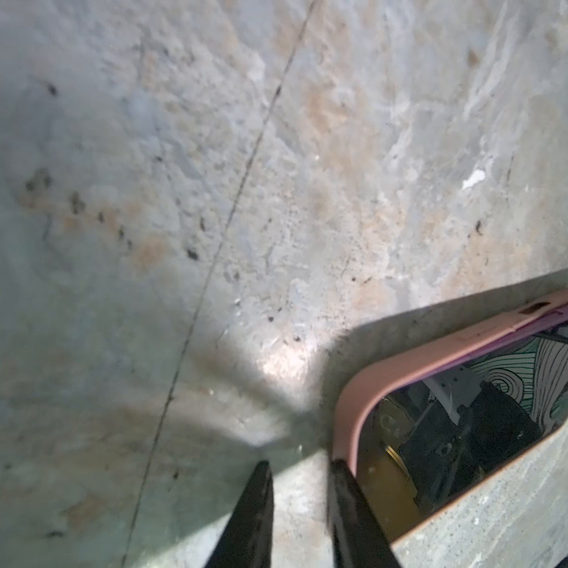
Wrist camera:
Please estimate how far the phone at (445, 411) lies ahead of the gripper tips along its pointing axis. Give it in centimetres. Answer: 1.7 cm
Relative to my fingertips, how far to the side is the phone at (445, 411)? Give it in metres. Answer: Right 0.051 m
